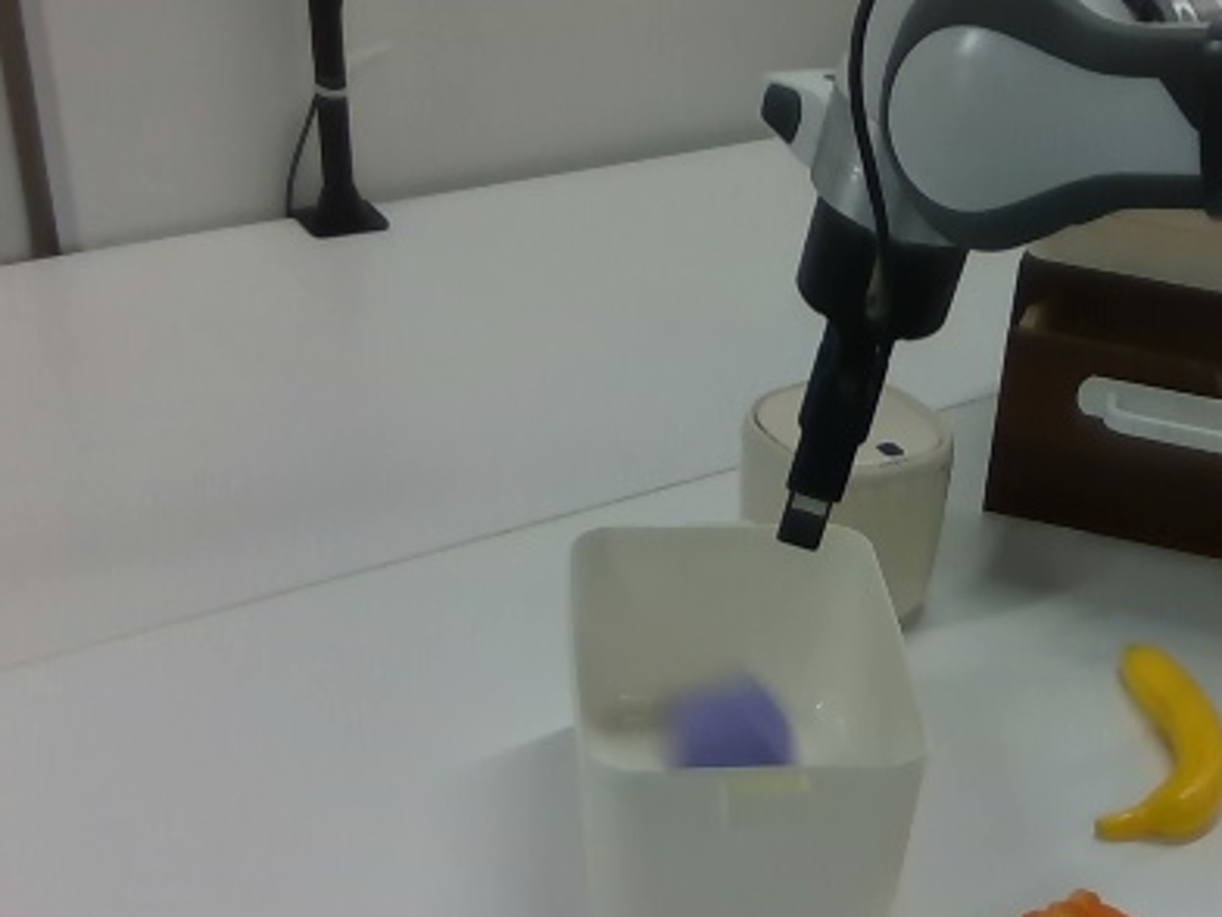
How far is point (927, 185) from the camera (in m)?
0.70
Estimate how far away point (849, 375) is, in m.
0.87
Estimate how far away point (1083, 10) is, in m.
0.68
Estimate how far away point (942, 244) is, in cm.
87.0
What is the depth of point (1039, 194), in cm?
68.5
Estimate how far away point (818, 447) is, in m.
0.87
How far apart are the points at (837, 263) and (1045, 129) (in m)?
0.20
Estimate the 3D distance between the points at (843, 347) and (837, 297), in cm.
2.4
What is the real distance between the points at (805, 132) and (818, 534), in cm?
19.1
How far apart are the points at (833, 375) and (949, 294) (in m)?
0.07
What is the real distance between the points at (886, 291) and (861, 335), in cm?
2.5
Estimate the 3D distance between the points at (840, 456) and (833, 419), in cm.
1.9
